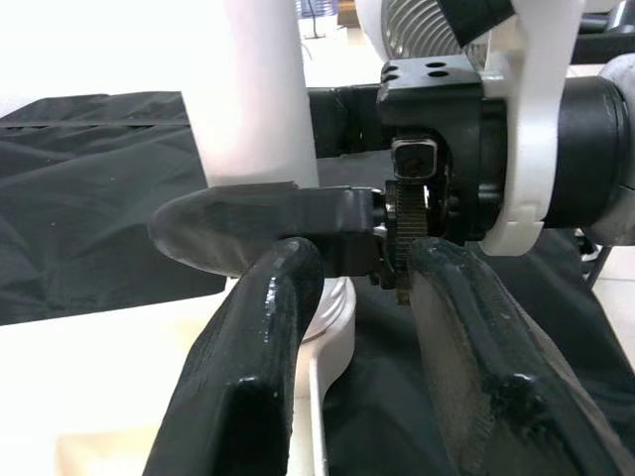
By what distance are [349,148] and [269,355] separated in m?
0.112

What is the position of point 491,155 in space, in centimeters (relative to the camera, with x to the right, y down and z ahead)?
(4.7, -2.3, 11.0)

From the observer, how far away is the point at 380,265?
117 millimetres

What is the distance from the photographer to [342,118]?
15.0cm

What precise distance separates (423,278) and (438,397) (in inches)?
0.91

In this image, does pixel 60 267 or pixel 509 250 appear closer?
pixel 509 250

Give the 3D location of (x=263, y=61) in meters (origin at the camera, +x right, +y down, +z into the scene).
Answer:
(-0.016, -0.051, 0.116)

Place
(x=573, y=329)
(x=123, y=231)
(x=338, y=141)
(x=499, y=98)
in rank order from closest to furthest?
(x=499, y=98) < (x=338, y=141) < (x=573, y=329) < (x=123, y=231)

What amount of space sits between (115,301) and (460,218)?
0.793 ft

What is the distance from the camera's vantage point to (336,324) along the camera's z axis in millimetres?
187

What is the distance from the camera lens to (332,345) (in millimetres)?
187

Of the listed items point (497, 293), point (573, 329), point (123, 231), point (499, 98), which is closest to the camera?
point (497, 293)

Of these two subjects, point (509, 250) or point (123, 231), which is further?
point (123, 231)

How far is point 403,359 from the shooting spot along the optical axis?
0.709ft

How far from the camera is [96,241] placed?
33.3 cm

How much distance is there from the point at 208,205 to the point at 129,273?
208 mm

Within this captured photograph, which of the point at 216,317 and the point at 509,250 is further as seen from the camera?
the point at 509,250

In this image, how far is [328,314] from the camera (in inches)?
7.11

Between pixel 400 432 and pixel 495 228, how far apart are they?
4.43 inches

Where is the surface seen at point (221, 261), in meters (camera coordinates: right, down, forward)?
(-0.030, 0.007, 0.122)

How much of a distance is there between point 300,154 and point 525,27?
0.234 ft

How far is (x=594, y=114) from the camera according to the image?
0.111m

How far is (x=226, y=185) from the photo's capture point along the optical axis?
12.5cm
